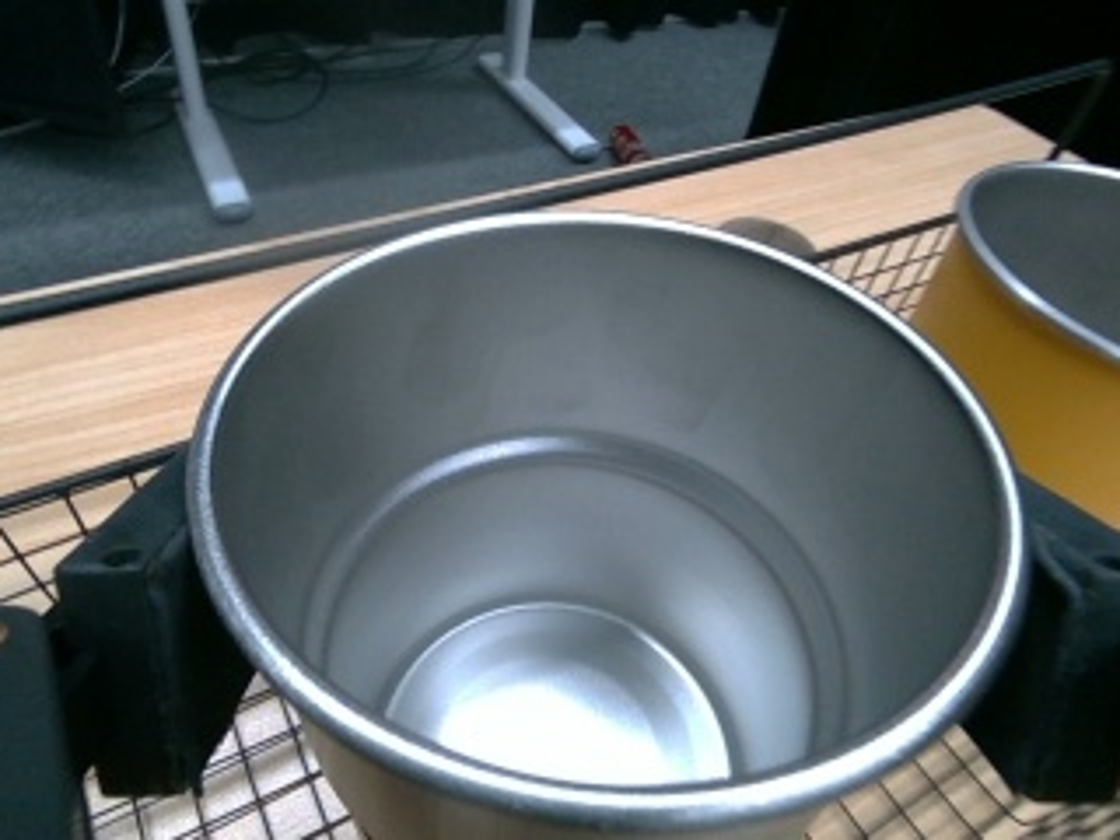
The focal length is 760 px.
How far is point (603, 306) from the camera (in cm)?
9.9
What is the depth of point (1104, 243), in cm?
20.1
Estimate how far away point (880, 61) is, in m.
1.25
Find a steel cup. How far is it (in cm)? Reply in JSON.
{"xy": [610, 526], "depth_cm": 13.1}
